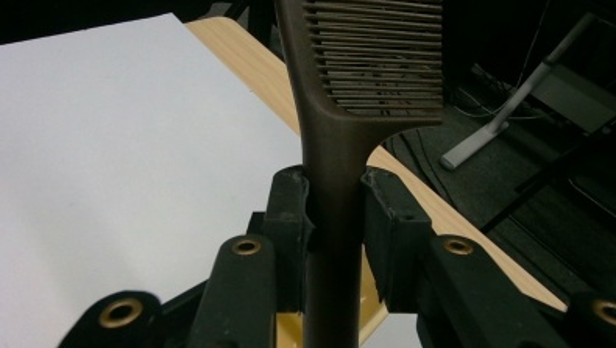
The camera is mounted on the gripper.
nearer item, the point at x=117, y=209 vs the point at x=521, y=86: point at x=117, y=209
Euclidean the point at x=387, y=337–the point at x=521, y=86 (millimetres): 1405
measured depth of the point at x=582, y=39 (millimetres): 1141
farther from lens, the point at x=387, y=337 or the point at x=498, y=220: point at x=498, y=220
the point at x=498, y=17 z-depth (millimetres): 1288
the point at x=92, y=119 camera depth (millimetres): 350
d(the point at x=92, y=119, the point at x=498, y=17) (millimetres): 1439
